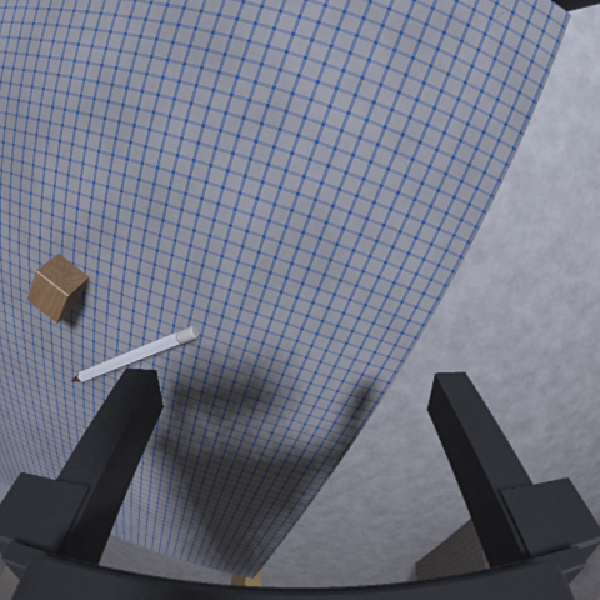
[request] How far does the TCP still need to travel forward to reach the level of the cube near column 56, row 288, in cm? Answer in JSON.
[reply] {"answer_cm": 6}
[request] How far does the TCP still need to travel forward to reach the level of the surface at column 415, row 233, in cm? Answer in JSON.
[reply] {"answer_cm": 7}
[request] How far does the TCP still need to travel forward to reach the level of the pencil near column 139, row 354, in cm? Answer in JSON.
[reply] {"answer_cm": 8}
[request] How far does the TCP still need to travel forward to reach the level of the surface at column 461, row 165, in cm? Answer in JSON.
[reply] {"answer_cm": 7}
